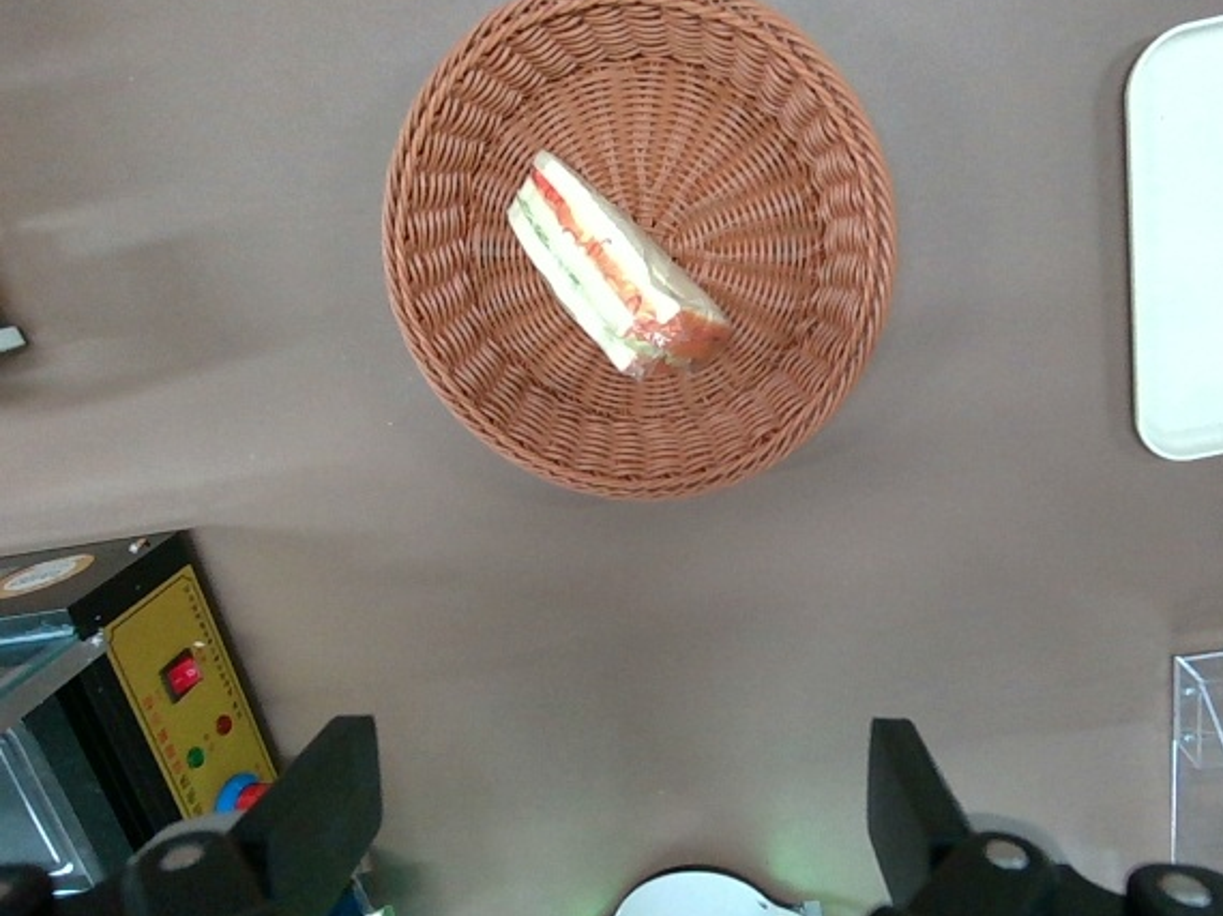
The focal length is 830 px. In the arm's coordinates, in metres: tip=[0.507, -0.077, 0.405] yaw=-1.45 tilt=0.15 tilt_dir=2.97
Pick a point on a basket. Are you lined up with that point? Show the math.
Basket: pixel (666, 86)
Spot straight below the gripper: (694, 361)
Gap right in the image: about -0.015 m
Gap up in the image: about 0.162 m
Image right, in the arm's axes = (cos(yaw), sin(yaw)) = (cos(-1.45), sin(-1.45)) = (0.121, -0.993)
Image up, in the arm's axes = (-sin(yaw), cos(yaw)) = (0.993, 0.121)
Move = gap right * image right + gap up * image up = -0.015 * (0.121, -0.993) + 0.162 * (0.993, 0.121) = (0.159, 0.034) m
New position = tip + move = (0.507, -0.077) + (0.159, 0.034) = (0.666, -0.043) m
Distance to move = sqrt(0.159^2 + 0.034^2) = 0.163 m
Lined up (within 0.02 m)? 0.163 >= 0.02, so no
